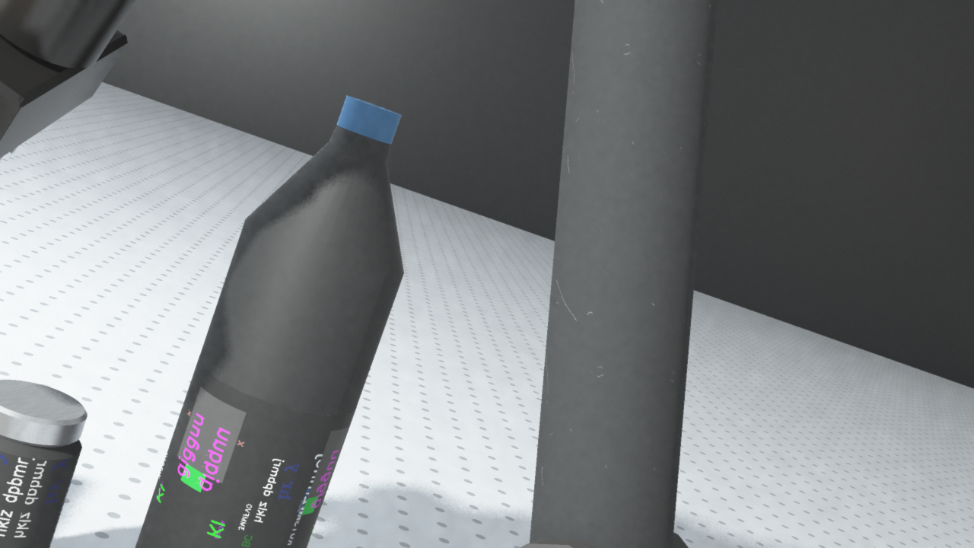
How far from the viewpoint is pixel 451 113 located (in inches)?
155.82

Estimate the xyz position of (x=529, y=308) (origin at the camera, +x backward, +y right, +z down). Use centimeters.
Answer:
(-232.1, 8.3, 6.8)

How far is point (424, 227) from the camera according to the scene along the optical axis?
3.058 m

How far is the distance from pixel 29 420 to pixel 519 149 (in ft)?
11.347

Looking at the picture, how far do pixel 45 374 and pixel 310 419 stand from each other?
0.473 m

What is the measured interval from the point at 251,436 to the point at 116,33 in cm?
20.5

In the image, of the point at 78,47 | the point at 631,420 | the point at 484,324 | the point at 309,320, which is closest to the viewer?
the point at 631,420

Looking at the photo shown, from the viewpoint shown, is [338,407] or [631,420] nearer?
[631,420]

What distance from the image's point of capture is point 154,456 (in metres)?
0.896

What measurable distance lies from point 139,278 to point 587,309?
1.157 meters

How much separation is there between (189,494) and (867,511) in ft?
4.017

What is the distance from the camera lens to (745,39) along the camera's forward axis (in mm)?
4006

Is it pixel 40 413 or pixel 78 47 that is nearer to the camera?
pixel 78 47

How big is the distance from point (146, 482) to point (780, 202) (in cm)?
352.5

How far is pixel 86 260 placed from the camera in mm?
1419

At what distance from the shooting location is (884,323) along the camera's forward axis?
4220 mm

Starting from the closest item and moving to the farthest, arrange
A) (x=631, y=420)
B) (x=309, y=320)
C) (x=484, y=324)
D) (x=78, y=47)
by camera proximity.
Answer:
(x=631, y=420) → (x=78, y=47) → (x=309, y=320) → (x=484, y=324)

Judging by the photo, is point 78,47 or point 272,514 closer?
point 78,47

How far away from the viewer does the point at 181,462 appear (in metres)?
0.610

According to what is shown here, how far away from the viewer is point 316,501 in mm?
630

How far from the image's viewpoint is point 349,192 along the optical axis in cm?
59.7

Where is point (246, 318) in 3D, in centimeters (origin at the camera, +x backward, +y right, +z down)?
(-59.3, -12.1, 2.2)

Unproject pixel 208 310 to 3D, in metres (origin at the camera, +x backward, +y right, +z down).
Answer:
(-1.393, -0.327, 0.043)
